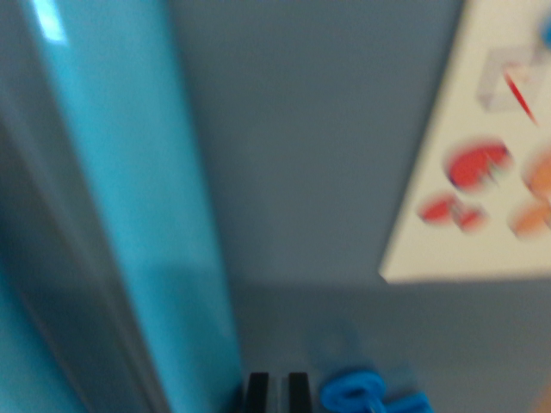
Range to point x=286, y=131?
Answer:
approximately 12.8 centimeters
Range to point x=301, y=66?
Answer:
approximately 11.8 centimeters
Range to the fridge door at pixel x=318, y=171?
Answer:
approximately 13.6 centimeters
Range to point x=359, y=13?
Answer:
approximately 11.3 centimeters
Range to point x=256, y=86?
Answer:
approximately 12.0 centimeters
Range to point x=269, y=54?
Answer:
approximately 11.6 centimeters
